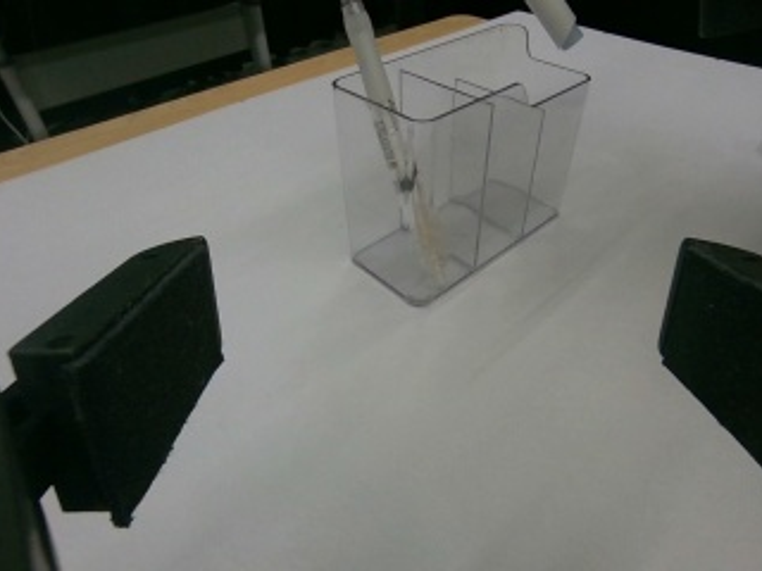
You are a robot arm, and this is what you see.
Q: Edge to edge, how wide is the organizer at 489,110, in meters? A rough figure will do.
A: roughly 0.13 m
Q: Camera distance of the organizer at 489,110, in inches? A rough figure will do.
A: roughly 9 in
